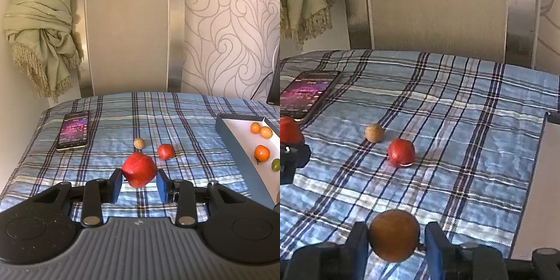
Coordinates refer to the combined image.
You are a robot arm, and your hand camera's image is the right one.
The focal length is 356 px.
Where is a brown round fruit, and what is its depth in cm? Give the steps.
Pixel: (394, 241)
Edge pixels: (394, 209), (394, 263)
Size in the image = 263 - 209 = 54 px
Actual size ≈ 2.2 cm
Distance = focal length · actual size / size in the image = 356 · 2.2 / 54 = 14.5 cm
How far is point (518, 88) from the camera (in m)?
0.51
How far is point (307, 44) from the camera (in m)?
0.79
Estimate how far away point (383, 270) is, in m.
0.27
